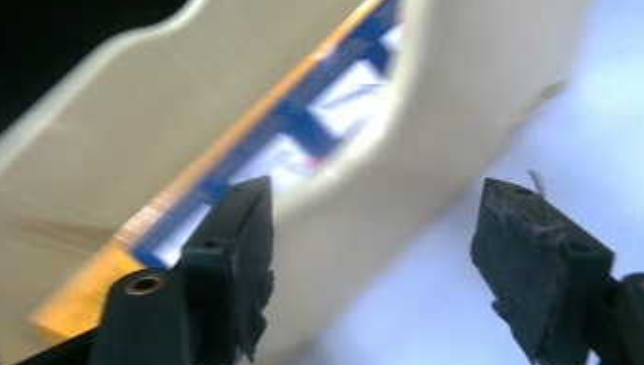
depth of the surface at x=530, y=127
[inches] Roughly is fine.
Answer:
I'd estimate 11 in.
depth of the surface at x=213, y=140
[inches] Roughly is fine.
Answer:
I'd estimate 14 in.
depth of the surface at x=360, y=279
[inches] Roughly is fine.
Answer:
I'd estimate 10 in.
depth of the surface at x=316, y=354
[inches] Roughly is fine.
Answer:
I'd estimate 11 in.
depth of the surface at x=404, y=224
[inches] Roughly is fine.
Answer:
I'd estimate 10 in.
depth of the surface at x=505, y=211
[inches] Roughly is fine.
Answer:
I'd estimate 3 in.
